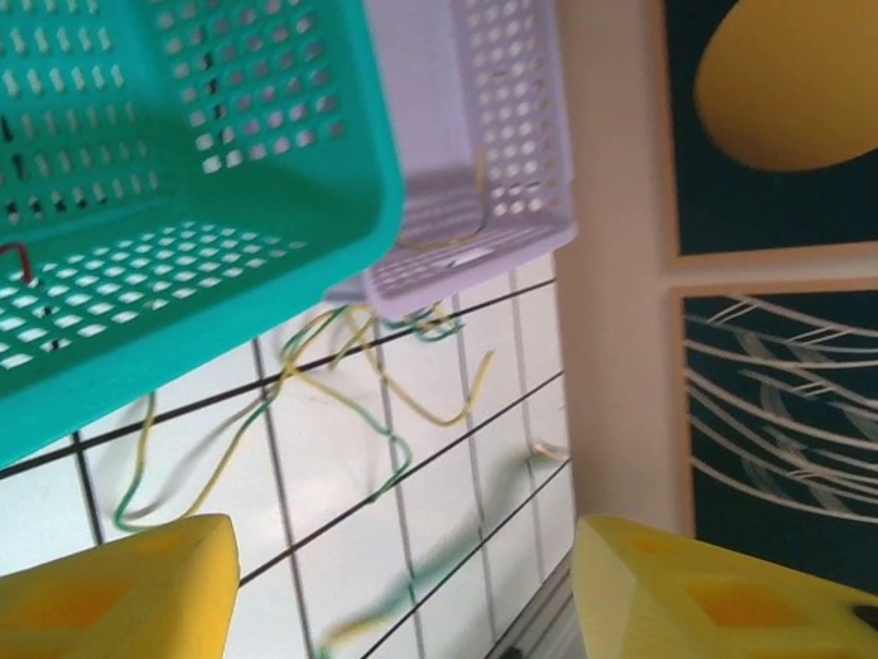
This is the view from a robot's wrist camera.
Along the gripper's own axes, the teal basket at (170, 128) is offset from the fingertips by 10.7cm left, 3.4cm up and 21.5cm forward.
